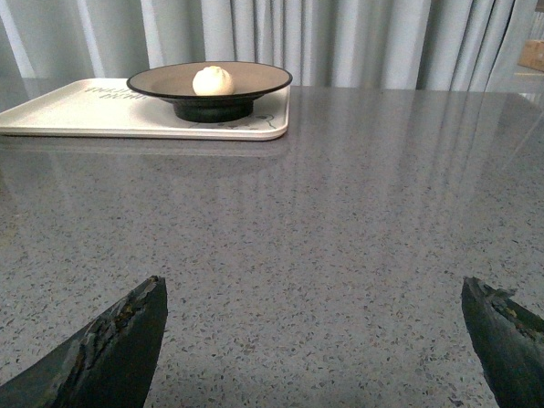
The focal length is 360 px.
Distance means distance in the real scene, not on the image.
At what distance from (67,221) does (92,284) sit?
8.4cm

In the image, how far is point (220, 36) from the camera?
0.650 m

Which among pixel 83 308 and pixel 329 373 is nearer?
pixel 329 373

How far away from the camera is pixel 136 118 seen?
484mm

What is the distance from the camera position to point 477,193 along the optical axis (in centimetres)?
32.3

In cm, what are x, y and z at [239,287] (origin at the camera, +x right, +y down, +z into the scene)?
(-1.9, 4.9, 21.3)

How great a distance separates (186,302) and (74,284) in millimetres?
71

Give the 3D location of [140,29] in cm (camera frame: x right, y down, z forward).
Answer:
(-25.1, -33.2, 69.2)

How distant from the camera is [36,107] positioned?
0.525 meters

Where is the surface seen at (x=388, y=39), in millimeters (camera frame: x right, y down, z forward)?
(212, -299, 656)

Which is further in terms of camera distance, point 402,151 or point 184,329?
point 402,151

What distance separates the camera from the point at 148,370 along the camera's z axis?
0.089 metres

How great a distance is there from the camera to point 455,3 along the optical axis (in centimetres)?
58.8

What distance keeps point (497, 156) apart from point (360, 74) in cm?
35.7

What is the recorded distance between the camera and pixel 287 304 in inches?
7.89

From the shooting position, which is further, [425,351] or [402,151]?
[402,151]

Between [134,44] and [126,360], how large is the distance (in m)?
0.759

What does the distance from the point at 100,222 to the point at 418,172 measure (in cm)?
29.2

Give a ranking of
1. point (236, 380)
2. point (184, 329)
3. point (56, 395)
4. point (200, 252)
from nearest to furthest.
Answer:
point (56, 395)
point (236, 380)
point (184, 329)
point (200, 252)

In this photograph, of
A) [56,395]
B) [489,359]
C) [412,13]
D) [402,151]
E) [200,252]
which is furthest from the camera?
[412,13]

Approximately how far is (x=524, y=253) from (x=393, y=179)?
0.423 feet

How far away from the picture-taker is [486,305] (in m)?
0.088

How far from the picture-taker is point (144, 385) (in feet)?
0.295
